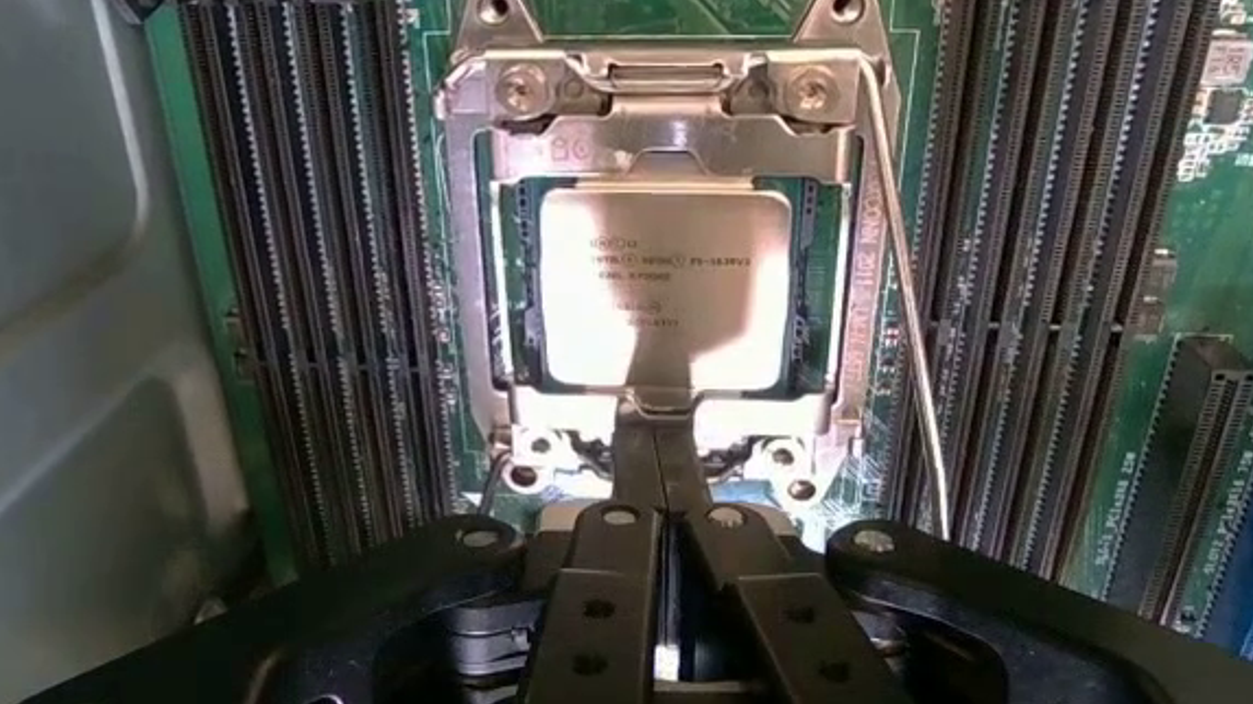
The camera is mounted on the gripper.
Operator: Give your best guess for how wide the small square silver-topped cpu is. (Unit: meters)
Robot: My estimate is 0.043 metres.
